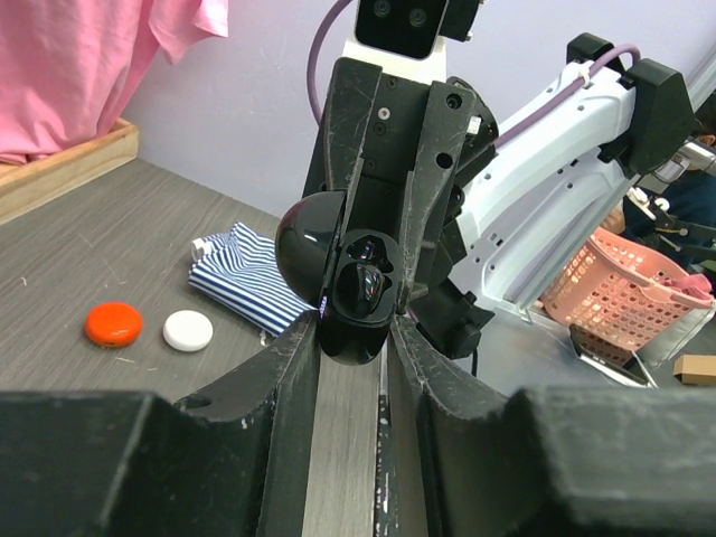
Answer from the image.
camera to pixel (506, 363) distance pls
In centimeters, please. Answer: 68.9 cm.
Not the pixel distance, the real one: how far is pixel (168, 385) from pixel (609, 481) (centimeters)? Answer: 44.1 cm.
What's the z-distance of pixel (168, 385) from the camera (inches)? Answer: 16.3 in.
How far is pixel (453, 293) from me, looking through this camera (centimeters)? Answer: 47.9 cm.
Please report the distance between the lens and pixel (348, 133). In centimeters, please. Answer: 18.9 cm.
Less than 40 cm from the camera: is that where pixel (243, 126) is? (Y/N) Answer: N.
